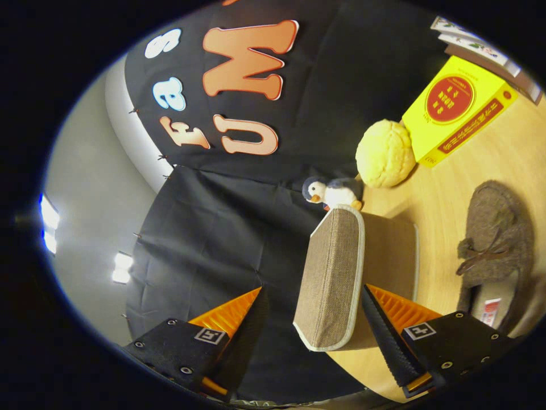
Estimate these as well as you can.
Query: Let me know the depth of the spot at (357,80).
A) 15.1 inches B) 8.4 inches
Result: A) 15.1 inches
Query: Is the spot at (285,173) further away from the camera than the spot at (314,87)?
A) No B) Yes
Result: B) Yes
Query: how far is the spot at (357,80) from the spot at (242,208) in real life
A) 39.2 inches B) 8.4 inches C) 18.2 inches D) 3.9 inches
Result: A) 39.2 inches
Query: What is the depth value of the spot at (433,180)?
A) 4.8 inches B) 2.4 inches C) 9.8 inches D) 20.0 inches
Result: C) 9.8 inches
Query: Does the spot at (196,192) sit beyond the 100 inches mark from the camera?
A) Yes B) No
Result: B) No
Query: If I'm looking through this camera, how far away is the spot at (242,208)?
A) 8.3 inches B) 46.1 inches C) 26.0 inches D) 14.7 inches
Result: B) 46.1 inches
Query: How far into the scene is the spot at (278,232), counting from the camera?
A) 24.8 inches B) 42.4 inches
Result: B) 42.4 inches
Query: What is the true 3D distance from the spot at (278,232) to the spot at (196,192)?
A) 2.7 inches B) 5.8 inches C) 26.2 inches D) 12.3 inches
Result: C) 26.2 inches
